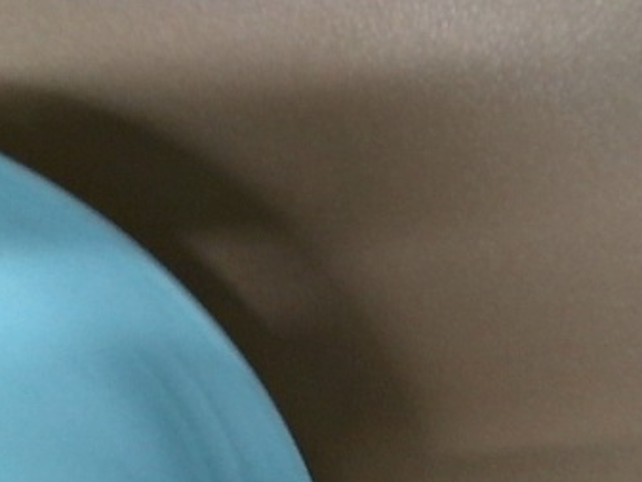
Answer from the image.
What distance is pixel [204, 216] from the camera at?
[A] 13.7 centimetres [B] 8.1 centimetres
[A] 13.7 centimetres
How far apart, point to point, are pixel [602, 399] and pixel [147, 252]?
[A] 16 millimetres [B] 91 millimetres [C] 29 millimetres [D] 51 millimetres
[B] 91 millimetres
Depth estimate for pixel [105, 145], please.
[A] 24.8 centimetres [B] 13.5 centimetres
[B] 13.5 centimetres
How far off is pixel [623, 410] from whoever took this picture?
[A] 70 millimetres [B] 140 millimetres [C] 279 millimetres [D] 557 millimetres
[B] 140 millimetres
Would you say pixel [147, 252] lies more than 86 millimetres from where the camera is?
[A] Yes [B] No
[A] Yes
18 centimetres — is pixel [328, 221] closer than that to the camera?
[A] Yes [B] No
[A] Yes
